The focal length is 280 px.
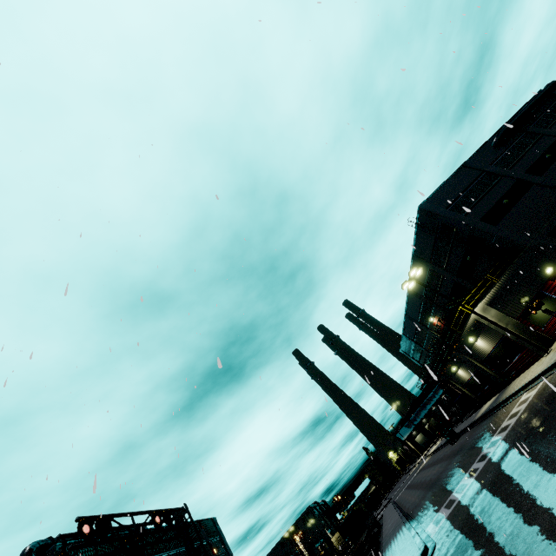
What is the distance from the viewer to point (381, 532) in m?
37.1

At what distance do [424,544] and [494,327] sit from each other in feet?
51.7

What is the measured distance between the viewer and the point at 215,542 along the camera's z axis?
35.4 metres

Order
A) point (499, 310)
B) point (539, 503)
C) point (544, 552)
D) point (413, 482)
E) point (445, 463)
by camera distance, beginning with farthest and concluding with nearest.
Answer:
1. point (413, 482)
2. point (445, 463)
3. point (499, 310)
4. point (539, 503)
5. point (544, 552)

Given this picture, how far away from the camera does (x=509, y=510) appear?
8.29m

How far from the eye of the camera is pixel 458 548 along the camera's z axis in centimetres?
969

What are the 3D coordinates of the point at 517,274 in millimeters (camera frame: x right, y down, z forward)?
(19559, -248, 22719)

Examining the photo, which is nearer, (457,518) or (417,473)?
(457,518)

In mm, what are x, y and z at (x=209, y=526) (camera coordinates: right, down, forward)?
(-8969, 32735, 36562)

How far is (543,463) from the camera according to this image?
27.9ft

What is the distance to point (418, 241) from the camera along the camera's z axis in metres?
33.7

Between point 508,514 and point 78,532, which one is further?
point 78,532

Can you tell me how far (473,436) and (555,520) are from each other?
23053 millimetres

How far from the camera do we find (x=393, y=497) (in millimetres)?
67812

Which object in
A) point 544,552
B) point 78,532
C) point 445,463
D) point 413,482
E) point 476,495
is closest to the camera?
point 544,552

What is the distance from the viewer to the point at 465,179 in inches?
1194

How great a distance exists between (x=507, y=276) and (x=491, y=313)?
403 cm

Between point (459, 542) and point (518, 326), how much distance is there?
1626cm

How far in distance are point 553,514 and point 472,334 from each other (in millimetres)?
21291

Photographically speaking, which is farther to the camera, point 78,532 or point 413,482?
point 413,482

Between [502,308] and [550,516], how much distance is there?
1916 centimetres

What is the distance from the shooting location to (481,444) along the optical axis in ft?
61.3

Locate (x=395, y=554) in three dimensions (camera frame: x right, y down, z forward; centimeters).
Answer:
(693, 1630, 1638)
